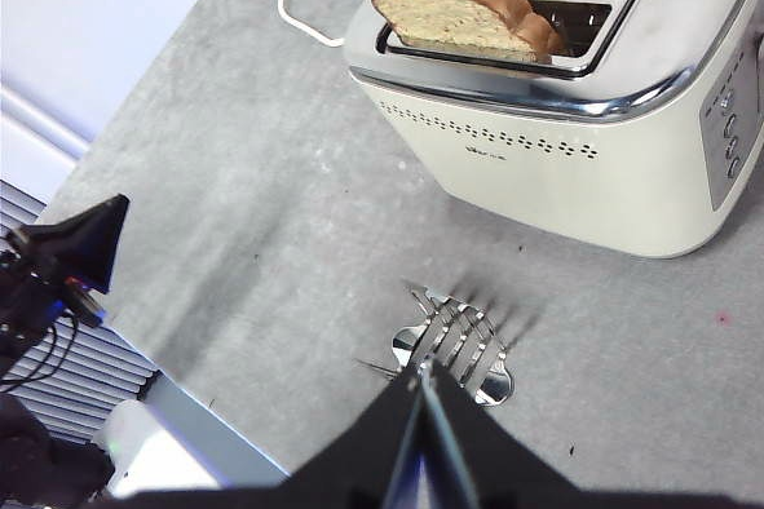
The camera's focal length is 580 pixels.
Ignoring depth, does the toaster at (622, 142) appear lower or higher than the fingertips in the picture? Higher.
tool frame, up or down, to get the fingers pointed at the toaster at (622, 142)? Up.
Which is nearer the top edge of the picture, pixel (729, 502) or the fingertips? The fingertips.
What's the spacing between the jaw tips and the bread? About 259 millimeters.
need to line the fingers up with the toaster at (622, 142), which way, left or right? Right.
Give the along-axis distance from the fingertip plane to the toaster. About 198 millimeters.
